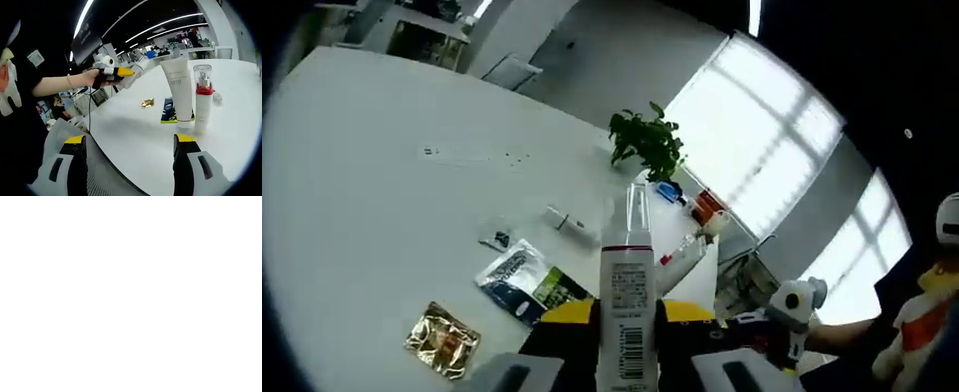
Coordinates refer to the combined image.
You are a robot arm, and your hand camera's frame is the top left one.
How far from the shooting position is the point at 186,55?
1669 mm

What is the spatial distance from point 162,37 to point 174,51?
12.804 feet

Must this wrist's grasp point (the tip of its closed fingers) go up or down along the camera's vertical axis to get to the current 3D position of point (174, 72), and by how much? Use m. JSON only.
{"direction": "up", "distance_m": 0.107}

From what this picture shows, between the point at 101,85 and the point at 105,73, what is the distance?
0.215 ft

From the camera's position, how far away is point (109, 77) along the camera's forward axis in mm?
301

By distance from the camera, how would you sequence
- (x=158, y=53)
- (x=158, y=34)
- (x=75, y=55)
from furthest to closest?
(x=158, y=34) → (x=158, y=53) → (x=75, y=55)

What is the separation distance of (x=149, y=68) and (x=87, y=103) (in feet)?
7.188

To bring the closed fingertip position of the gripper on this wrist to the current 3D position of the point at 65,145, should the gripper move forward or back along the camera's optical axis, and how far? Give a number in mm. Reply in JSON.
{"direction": "back", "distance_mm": 63}

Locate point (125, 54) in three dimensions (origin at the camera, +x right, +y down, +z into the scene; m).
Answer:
(-0.267, -2.941, 5.282)

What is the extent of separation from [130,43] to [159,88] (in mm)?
5742

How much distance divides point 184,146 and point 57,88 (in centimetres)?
43.1

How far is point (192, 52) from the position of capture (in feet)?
5.265

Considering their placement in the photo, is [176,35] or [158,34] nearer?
[176,35]

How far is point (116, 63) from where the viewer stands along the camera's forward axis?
4.173 metres

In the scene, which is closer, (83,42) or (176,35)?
(83,42)

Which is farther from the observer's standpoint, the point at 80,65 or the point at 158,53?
the point at 158,53

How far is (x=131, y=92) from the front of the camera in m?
0.645

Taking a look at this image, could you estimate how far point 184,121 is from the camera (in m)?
0.192

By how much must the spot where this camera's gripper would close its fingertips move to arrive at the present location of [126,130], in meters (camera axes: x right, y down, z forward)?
(-0.023, 0.065, 0.181)

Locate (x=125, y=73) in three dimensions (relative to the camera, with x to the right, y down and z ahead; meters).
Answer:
(-0.012, -0.075, 0.253)

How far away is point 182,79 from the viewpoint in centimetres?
14.7

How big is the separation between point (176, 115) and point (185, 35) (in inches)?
211.24

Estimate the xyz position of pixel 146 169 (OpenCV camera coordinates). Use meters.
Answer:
(0.040, 0.170, 0.150)

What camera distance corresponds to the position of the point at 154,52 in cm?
248.0

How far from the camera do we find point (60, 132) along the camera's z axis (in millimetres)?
217

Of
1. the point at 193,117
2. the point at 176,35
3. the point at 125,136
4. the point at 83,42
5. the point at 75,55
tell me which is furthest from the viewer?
the point at 176,35

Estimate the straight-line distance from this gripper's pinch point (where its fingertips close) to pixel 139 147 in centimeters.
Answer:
12.8
